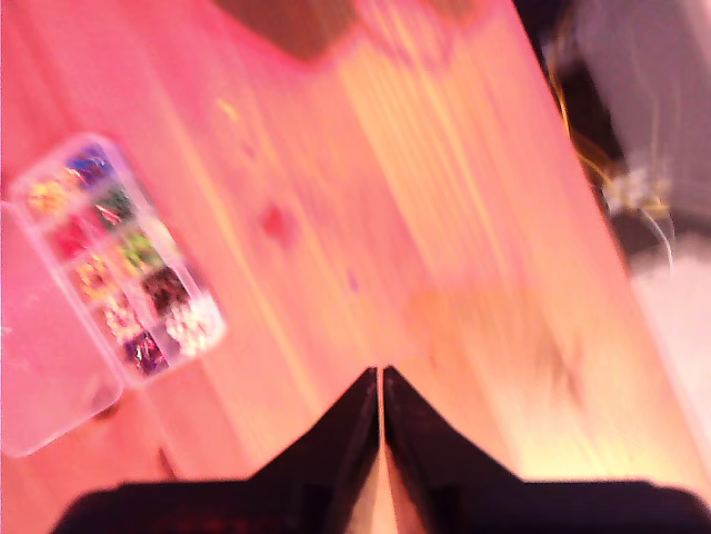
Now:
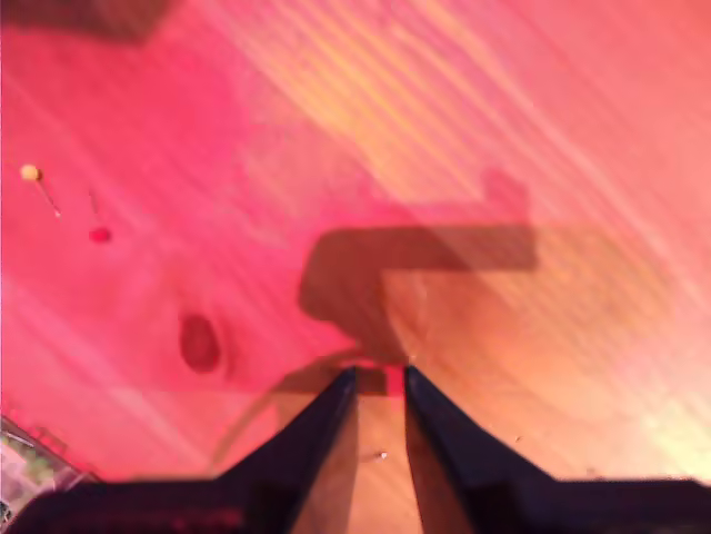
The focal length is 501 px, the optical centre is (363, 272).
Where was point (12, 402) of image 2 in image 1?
[169, 212]
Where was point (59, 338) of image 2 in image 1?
[206, 191]
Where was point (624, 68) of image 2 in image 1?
[515, 171]
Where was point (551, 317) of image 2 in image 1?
[439, 273]
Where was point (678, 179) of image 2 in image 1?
[520, 231]
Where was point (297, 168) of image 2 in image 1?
[350, 156]
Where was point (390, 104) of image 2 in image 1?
[404, 144]
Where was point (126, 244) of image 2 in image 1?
[256, 159]
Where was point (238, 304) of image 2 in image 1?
[297, 209]
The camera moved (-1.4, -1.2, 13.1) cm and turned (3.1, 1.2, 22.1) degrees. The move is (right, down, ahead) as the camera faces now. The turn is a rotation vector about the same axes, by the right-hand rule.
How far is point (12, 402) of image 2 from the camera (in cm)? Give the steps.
Match in image 1: (169, 212)
Lens distortion: small
Corrected for the turn = (169, 212) rotated by (-3.1, -1.2, -22.1) degrees = (154, 318)
Shift in x = 154 - 12 = 142 px
Pixels from centre = 154 - 363 = -209 px
Depth = (focal length · move right - pixels from centre · move ahead) / shift = (501 · (-1.4) - (-209) · 13.1) / 142 = (-701.4 - (-2737.9)) / 142 = 2036.5 / 142 = 14.3 cm
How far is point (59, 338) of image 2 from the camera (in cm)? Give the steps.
Match in image 1: (206, 191)
Lens distortion: small
Corrected for the turn = (206, 191) rotated by (-3.1, -1.2, -22.1) degrees = (181, 284)
Shift in x = 181 - 59 = 122 px
Pixels from centre = 181 - 363 = -182 px
Depth = (focal length · move right - pixels from centre · move ahead) / shift = (501 · (-1.4) - (-182) · 13.1) / 122 = (-701.4 - (-2384.2)) / 122 = 1682.8 / 122 = 13.8 cm
